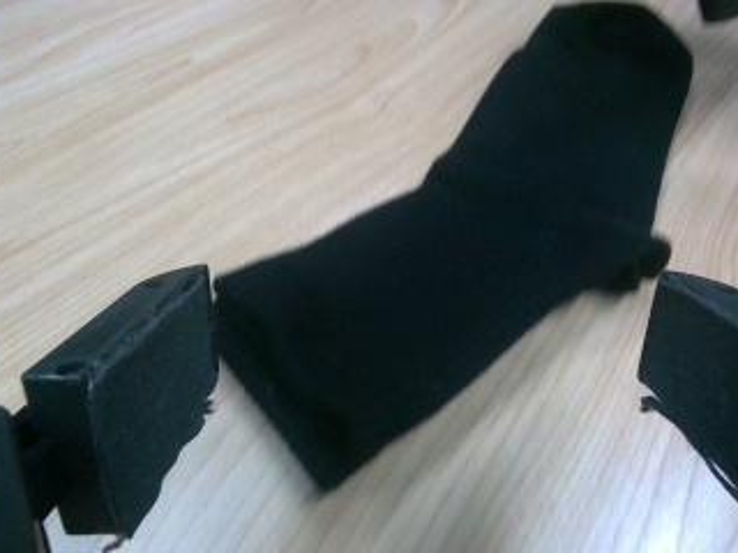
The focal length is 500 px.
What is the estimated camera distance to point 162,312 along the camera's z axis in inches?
3.07

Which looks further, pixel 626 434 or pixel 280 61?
pixel 280 61

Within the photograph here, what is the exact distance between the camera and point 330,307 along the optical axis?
0.487 feet

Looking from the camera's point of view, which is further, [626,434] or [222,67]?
[222,67]

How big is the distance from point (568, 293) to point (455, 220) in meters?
0.05

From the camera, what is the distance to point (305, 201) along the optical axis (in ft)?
0.65

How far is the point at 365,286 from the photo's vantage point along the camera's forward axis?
15.5cm

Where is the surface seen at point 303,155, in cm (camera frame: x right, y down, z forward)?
(-2.8, -5.2, 21.7)

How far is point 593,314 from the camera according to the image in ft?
0.55

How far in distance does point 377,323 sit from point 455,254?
3.9cm

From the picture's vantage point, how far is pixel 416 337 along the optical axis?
143mm

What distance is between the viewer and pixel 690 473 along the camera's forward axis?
13.3 centimetres

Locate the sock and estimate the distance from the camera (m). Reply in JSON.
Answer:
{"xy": [471, 252], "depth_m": 0.167}

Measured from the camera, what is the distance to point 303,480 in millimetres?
131

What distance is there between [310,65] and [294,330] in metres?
0.18

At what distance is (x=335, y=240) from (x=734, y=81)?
0.26 m

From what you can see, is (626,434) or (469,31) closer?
(626,434)

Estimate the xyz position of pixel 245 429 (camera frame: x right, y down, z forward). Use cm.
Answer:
(-3.4, 4.2, 13.9)
